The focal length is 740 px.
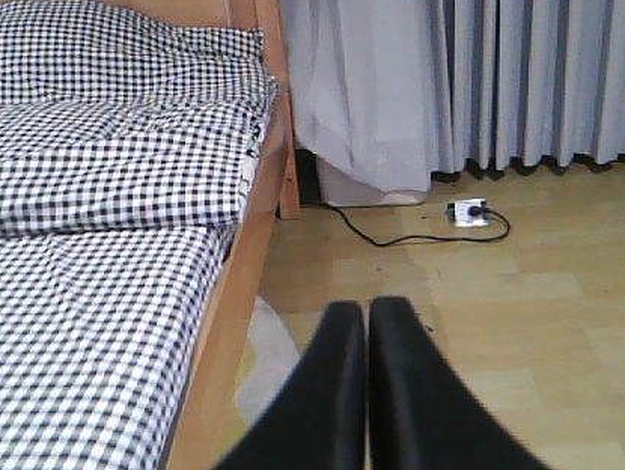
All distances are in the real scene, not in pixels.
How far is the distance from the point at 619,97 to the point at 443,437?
235.0 cm

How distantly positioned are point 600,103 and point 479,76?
0.387 metres

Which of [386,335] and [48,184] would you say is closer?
[386,335]

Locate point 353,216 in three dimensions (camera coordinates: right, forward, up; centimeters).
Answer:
(12.0, 219.3, 5.5)

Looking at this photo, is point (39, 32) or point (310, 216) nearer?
point (39, 32)

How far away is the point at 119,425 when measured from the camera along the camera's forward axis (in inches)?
31.51

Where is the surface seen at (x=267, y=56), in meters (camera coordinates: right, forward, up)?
(-0.121, 1.981, 0.478)

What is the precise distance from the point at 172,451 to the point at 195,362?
5.72 inches

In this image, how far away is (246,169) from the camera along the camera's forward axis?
1.347 metres

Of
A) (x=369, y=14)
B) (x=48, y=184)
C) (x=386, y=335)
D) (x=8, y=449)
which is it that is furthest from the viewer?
(x=369, y=14)

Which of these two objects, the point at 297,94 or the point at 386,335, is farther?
the point at 297,94

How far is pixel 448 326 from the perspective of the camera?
167.7 centimetres

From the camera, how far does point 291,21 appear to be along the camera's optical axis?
2.045 meters

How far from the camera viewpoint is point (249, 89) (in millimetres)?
1710

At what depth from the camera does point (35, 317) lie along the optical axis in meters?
0.987

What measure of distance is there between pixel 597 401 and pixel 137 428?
0.952 m

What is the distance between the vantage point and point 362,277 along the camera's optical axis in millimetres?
1886

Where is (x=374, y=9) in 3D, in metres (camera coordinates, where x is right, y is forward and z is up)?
(0.169, 2.011, 0.620)

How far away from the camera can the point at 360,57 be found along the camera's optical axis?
203.5cm

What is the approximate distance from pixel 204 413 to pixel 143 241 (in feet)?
0.897

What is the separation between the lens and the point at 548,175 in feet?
7.652

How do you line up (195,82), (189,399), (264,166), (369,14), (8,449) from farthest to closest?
1. (369,14)
2. (195,82)
3. (264,166)
4. (189,399)
5. (8,449)

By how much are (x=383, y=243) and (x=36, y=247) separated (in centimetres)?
105.9
